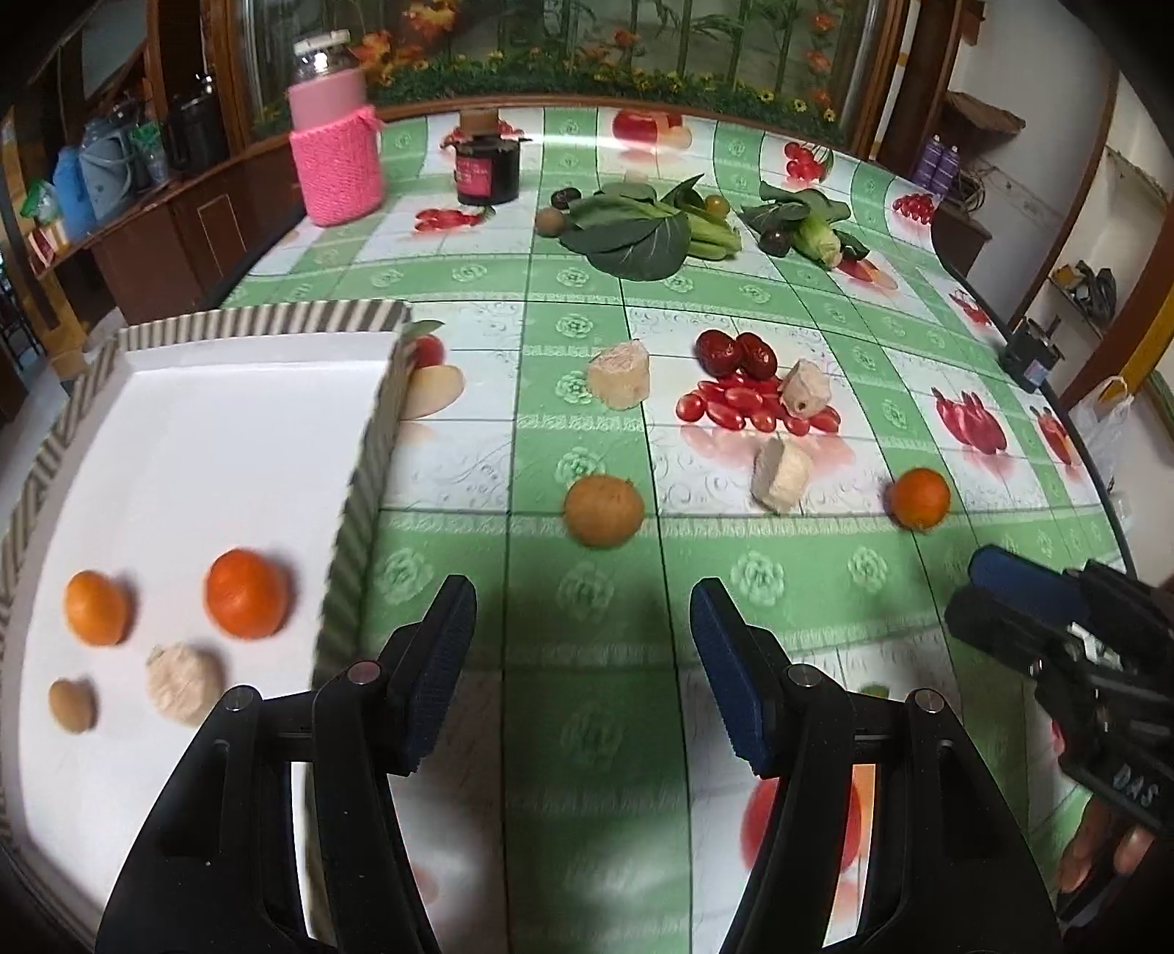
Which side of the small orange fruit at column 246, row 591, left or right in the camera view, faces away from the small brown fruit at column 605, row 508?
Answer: Left
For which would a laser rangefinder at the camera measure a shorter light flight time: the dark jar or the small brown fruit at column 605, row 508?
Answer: The small brown fruit
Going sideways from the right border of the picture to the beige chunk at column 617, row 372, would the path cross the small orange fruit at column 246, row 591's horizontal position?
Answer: No
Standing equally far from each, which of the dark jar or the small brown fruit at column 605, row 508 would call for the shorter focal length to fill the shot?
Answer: The dark jar
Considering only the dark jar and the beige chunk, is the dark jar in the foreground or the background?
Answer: The background
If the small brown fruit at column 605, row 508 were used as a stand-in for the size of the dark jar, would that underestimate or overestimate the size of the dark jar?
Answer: Underestimate
